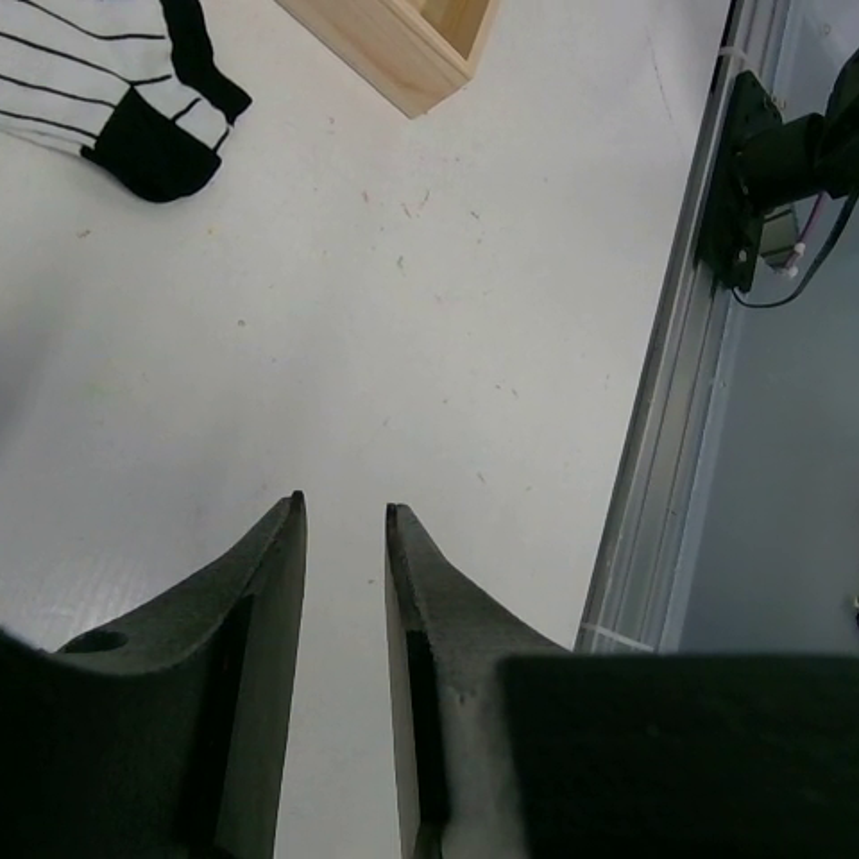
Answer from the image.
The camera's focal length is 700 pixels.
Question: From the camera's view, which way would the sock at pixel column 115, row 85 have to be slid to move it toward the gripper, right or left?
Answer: Right.

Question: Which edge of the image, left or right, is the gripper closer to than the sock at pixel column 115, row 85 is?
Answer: Right.

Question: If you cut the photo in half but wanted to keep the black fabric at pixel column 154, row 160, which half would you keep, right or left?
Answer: Left.

